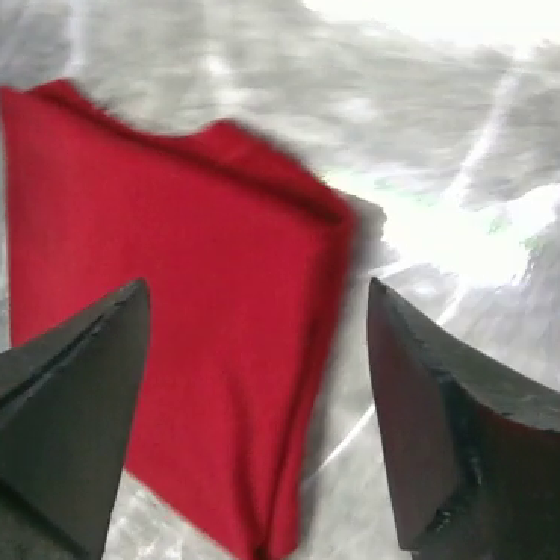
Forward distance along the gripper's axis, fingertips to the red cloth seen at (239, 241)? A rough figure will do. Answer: around 0.08 m
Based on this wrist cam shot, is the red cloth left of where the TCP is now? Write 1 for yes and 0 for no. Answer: 1
